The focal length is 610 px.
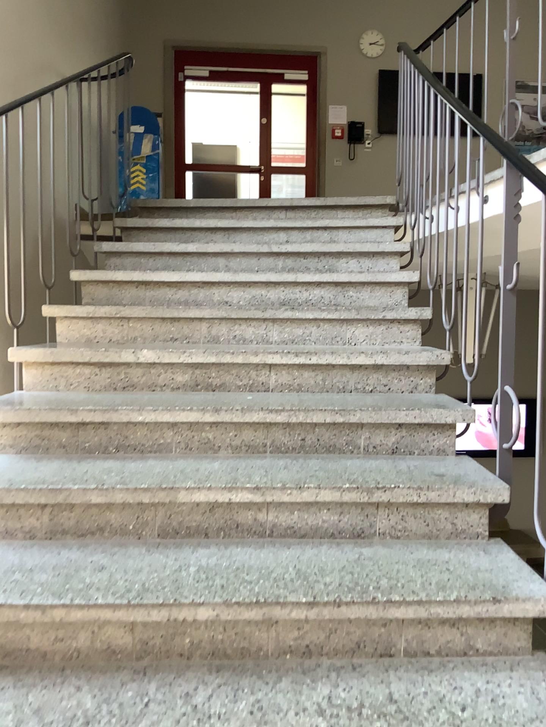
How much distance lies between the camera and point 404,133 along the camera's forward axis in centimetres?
298

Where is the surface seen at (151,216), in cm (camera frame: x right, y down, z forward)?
(-71, -82, 355)

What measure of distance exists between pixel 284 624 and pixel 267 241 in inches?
84.9

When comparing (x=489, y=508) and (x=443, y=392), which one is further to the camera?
(x=443, y=392)

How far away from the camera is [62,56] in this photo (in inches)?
149

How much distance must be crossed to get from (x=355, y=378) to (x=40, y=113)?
87.6 inches

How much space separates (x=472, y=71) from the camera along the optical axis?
3090mm

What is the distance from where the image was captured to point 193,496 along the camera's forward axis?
1.64m

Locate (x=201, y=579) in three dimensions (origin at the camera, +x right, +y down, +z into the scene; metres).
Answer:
(-0.16, 0.53, 1.42)

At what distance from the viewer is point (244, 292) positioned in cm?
280

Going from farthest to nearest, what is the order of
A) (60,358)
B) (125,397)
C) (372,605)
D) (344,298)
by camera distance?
(344,298) > (60,358) > (125,397) > (372,605)

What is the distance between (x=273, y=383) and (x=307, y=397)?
15cm

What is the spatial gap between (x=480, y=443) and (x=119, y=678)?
1146 millimetres

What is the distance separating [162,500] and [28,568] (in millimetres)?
363

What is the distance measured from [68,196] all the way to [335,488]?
2974 millimetres

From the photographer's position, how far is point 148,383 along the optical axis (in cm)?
219

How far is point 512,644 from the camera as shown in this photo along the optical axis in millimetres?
1387

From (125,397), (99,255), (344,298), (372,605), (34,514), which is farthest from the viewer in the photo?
(99,255)

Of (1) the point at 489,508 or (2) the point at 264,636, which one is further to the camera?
(1) the point at 489,508

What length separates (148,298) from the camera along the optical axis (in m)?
2.84

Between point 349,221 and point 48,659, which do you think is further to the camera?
point 349,221

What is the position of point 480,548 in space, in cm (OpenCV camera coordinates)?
(56, 52, 163)

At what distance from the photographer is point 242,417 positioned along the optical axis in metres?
1.97
